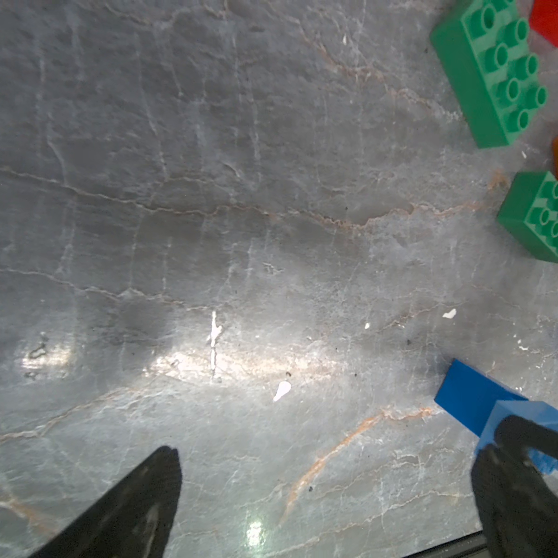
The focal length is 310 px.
the long green brick at pixel column 491, row 72 side-to-side offset (cm; use signs: + is right) = 7.7
fingertips to the long green brick at pixel column 491, row 72 along approach axis (cm) = 10.7
up/down move to align with the long green brick at pixel column 491, row 72 (tool frame) (cm; positive means up) = 10.4
